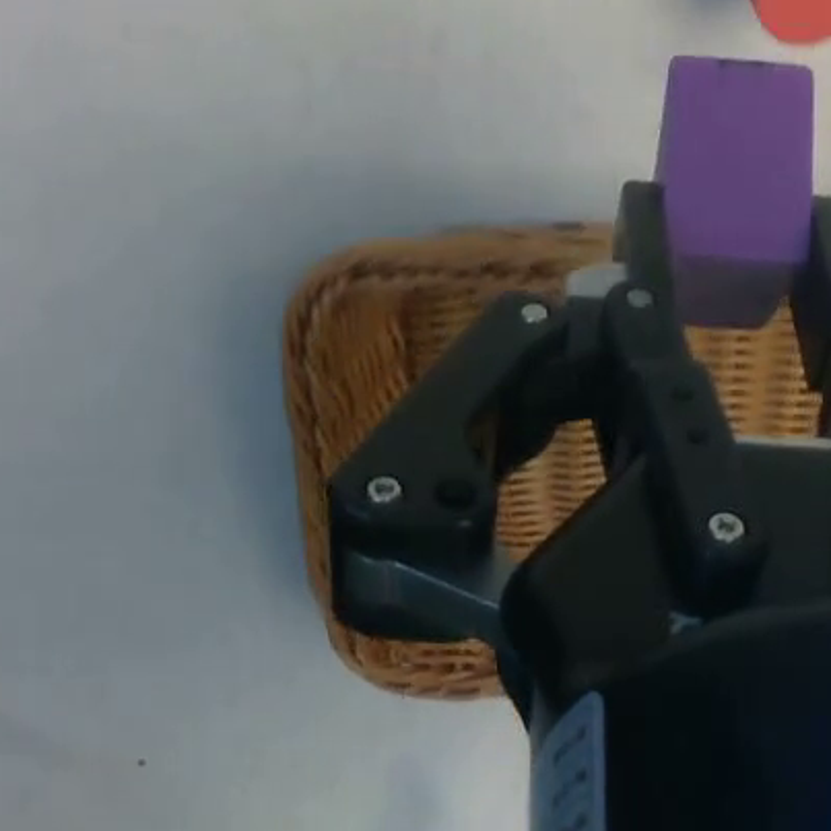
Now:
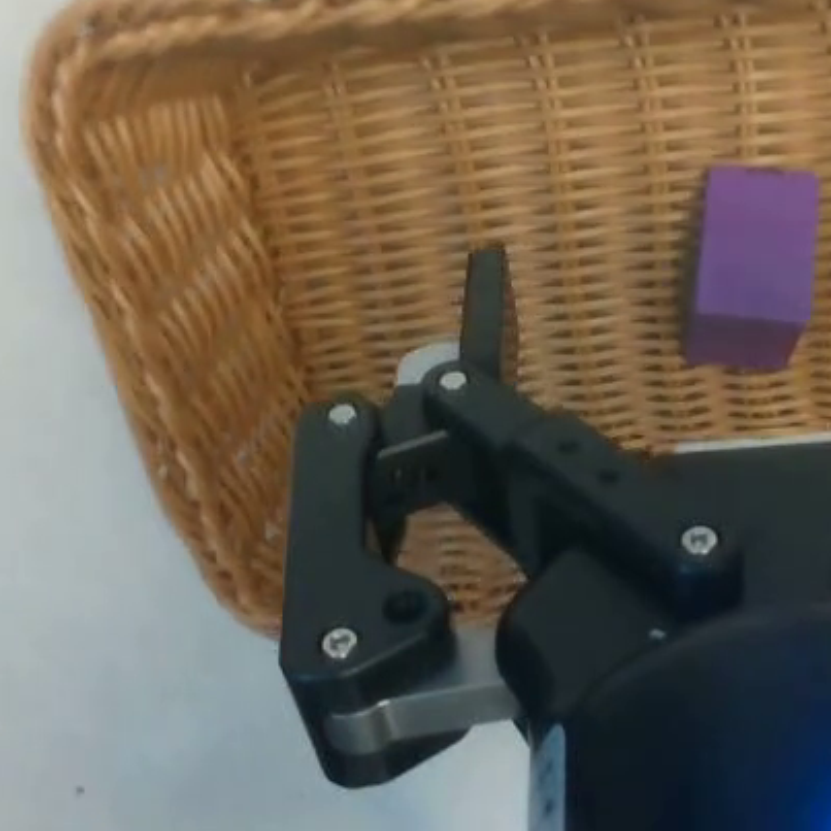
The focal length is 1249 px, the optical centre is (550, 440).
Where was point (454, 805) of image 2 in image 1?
[464, 793]
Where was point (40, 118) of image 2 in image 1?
[299, 324]
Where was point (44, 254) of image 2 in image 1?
[214, 359]
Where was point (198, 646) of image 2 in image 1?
[276, 658]
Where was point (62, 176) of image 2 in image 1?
[301, 358]
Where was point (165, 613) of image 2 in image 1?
[254, 631]
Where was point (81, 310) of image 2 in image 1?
[236, 402]
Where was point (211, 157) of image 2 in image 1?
[386, 323]
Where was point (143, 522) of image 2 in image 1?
[250, 562]
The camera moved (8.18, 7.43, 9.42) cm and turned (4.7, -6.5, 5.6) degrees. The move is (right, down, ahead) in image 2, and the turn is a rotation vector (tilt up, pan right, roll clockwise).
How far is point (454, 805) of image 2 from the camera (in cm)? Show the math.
Same point in image 1: (464, 793)
Lens distortion: small
With the camera's turn undone = (464, 793) rotated by (-4.7, 6.5, -5.6) degrees = (646, 907)
Disparity in x = 646 - 454 = 192 px
Pixels from centre = 646 - 550 = 96 px
Depth = (focal length * move right - pixels from centre * move ahead) / disparity = (1249 * 8.18 - 96 * 9.42) / 192 = (10216.82 - 904.32) / 192 = 9312.5 / 192 = 48.5 cm
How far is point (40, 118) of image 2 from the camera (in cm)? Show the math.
Same point in image 1: (299, 324)
Lens distortion: small
With the camera's turn undone = (299, 324) rotated by (-4.7, 6.5, -5.6) degrees = (439, 445)
Disparity in x = 439 - 40 = 399 px
Pixels from centre = 439 - 550 = -111 px
Depth = (focal length * move right - pixels from centre * move ahead) / disparity = (1249 * 8.18 - (-111) * 9.42) / 399 = (10216.82 - (-1045.62)) / 399 = 11262.44 / 399 = 28.2 cm
